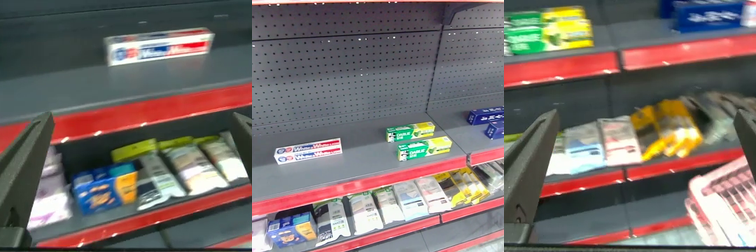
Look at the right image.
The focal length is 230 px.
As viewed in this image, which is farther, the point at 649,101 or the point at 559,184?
the point at 649,101

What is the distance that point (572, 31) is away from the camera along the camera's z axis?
0.458 m

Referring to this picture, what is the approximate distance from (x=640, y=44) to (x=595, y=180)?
1.554 ft

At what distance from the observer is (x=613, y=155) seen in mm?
763

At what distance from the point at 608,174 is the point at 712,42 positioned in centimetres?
50.0

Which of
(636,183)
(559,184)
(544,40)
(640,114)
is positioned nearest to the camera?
(544,40)

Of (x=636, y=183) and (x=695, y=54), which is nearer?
(x=695, y=54)

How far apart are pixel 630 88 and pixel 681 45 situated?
16.06 inches

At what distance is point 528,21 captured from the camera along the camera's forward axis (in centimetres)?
51.9

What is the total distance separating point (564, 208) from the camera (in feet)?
3.590

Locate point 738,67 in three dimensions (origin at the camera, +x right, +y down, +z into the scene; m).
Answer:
(0.436, -0.236, 0.910)

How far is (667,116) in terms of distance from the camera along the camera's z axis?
866mm

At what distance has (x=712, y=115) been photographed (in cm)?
83.6

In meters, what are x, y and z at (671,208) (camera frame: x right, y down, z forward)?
(0.201, 0.400, 1.092)

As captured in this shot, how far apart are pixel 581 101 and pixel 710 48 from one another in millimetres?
531

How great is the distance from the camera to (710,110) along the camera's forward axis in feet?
2.816

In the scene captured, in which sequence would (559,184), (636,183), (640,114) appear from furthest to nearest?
(636,183) > (640,114) > (559,184)

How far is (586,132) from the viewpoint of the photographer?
833 millimetres

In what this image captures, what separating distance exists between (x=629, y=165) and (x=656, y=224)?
0.443 meters

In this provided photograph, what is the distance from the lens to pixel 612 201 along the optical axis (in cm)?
111.8

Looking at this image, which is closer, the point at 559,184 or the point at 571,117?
the point at 559,184

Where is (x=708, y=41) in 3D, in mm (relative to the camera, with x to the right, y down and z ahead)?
(171, -184, 497)

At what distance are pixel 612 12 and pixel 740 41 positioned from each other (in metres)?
0.352
